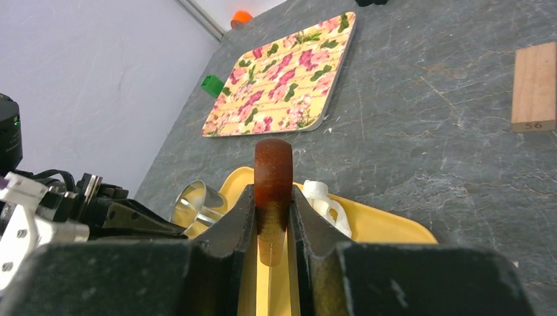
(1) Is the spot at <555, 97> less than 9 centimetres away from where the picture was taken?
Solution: No
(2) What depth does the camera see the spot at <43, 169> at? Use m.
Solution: 0.623 metres
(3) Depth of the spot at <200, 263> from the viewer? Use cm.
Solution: 4.0 centimetres
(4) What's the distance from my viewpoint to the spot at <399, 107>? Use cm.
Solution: 30.7 centimetres
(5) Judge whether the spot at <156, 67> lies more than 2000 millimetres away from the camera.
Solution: No
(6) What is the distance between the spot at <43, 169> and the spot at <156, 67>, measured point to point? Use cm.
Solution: 36.7 centimetres
